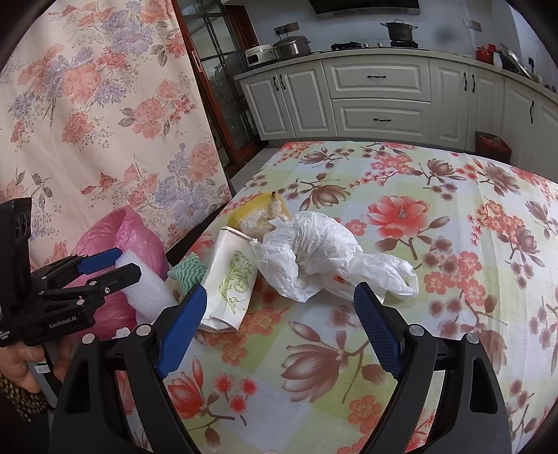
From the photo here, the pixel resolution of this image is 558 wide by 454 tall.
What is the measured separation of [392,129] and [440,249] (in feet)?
4.808

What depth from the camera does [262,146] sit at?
81.25 inches

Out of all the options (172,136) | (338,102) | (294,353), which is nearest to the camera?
(294,353)

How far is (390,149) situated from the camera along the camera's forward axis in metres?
0.320

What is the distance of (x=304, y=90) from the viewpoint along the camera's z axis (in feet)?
4.489

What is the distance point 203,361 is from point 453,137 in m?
1.717

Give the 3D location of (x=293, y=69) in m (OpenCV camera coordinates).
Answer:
(0.097, -1.190, 1.265)

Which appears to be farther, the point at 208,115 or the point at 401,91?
the point at 208,115

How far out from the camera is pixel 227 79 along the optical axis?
1.641 m

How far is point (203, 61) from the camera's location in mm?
1380

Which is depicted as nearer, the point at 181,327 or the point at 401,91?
the point at 181,327

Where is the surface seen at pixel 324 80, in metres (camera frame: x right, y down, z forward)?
(0.312, -1.067, 1.240)

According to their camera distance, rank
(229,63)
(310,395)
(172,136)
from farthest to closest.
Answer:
(229,63), (172,136), (310,395)

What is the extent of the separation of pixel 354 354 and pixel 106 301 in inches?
11.22

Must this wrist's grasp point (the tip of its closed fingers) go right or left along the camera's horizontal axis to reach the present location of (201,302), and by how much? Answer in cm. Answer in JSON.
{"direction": "left", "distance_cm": 4.3}

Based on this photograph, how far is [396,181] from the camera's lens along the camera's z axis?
0.860 ft

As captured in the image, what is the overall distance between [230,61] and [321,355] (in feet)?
7.675

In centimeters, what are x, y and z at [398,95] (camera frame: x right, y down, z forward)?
(78.4, -89.5, 105.6)

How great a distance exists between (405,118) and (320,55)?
729 millimetres

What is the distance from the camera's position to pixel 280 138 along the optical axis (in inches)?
72.03

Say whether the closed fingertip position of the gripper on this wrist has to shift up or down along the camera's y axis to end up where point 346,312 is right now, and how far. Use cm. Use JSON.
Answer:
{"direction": "down", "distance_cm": 3.2}

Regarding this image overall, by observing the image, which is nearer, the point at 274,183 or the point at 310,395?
the point at 310,395

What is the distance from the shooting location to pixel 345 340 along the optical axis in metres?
0.152

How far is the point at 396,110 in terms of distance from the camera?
1.142 metres

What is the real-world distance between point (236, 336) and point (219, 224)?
0.174 m

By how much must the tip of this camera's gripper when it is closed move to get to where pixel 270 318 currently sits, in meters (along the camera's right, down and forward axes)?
(-0.010, 0.044, 0.057)

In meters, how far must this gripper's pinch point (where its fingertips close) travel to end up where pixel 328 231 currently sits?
0.060
